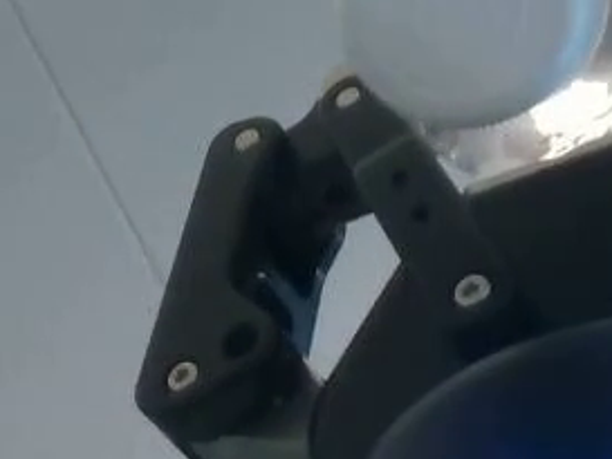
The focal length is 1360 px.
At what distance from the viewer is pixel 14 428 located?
3.975 feet

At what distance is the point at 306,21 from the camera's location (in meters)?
1.280

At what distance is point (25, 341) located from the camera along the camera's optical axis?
47.71 inches

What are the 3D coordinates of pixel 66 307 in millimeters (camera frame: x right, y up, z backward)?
(-212, -69, -1224)

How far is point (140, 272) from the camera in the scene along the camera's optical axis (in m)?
1.247

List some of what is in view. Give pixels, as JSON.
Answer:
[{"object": "white cap", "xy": [476, 5]}]

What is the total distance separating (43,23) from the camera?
1.203m

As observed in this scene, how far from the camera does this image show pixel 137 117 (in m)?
1.239

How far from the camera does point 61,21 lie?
47.57 inches

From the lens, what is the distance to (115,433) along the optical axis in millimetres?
1244

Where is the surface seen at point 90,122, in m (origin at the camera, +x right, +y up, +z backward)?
(-0.192, 0.096, -1.223)
